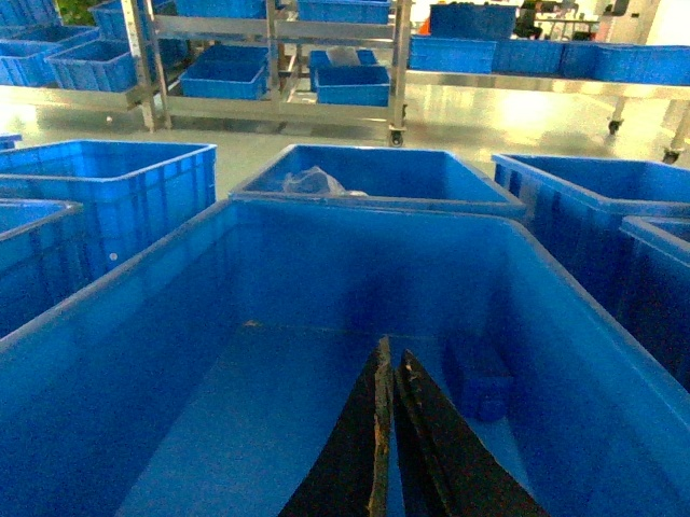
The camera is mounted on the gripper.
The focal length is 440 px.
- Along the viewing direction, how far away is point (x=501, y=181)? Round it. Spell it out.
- eighty-eight centimetres
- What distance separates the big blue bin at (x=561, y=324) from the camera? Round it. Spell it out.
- thirty-one centimetres
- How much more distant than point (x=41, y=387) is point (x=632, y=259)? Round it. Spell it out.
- twenty-five centimetres
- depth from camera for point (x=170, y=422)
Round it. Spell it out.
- thirty-seven centimetres
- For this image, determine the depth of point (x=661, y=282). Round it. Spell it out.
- forty-two centimetres
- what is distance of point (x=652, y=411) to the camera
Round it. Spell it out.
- twenty centimetres
